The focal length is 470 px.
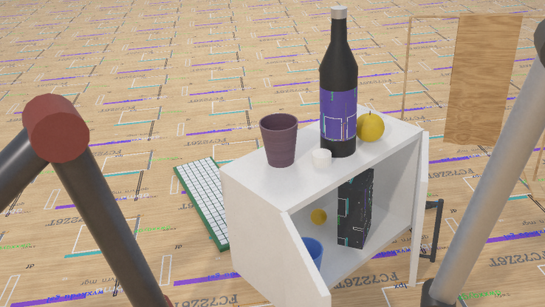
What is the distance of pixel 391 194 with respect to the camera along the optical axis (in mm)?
1206

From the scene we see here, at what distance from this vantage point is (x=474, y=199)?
729 mm

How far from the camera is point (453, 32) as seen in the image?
253.5 centimetres

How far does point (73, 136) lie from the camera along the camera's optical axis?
0.614m

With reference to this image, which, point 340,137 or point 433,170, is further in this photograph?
point 433,170

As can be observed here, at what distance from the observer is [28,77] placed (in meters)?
2.336

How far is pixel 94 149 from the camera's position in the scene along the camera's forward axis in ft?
5.467

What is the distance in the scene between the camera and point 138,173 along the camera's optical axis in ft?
4.955

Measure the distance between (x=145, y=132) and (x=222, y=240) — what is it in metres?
0.727

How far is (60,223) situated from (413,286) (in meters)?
0.941

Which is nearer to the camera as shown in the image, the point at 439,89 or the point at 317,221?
the point at 317,221

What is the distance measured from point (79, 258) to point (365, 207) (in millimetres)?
717

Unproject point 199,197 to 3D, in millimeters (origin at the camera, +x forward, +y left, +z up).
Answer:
(1349, 208, -124)

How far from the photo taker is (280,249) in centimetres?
89.9

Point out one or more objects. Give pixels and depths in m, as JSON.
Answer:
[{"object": "bottle", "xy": [338, 90], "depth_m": 0.905}, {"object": "ball", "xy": [318, 217], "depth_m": 1.187}, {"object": "cup", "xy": [279, 140], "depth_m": 0.920}, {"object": "box", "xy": [355, 209], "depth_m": 1.072}]

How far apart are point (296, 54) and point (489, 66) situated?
1308 mm

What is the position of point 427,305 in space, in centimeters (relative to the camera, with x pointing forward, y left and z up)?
(84.3, -27.6, -27.0)

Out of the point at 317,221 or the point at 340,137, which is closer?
the point at 340,137
